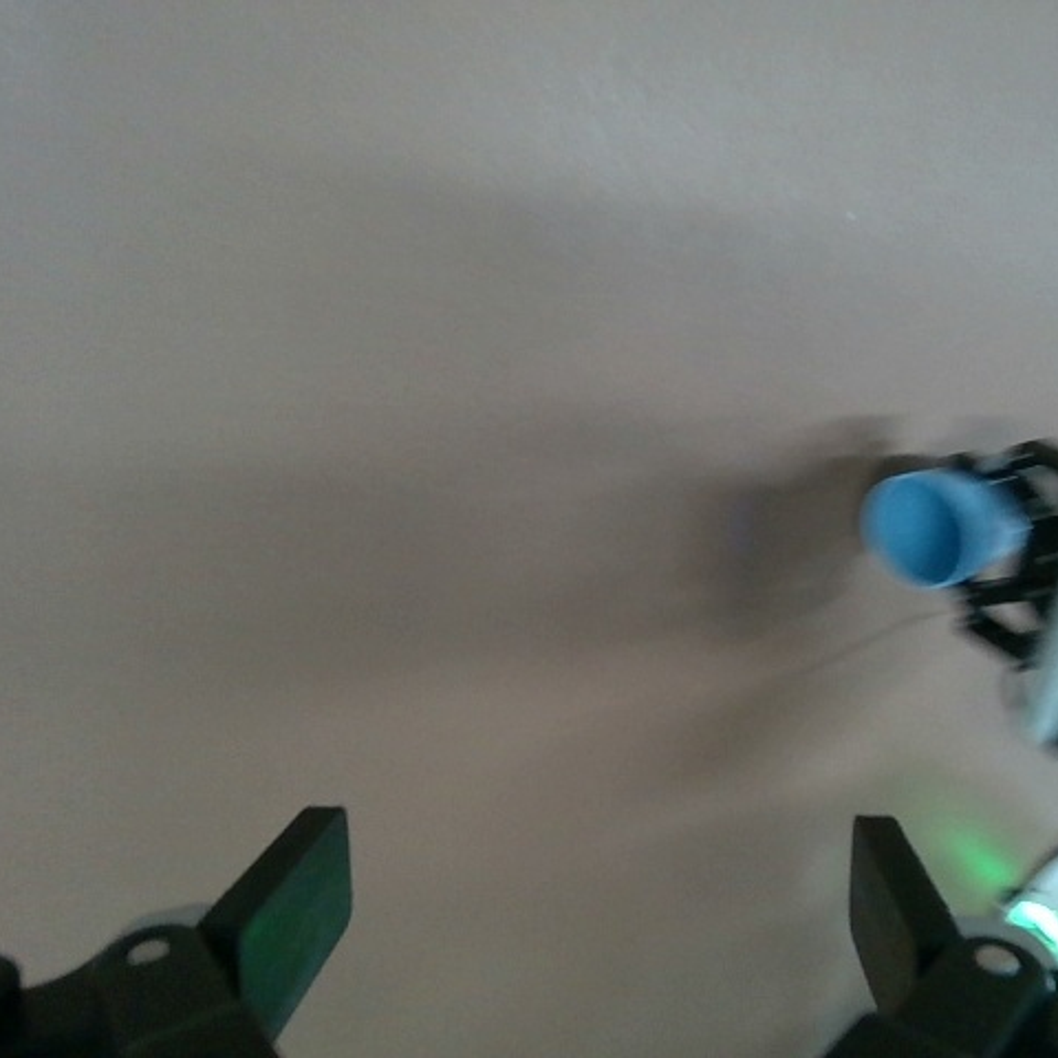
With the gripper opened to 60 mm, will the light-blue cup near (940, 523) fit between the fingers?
No.
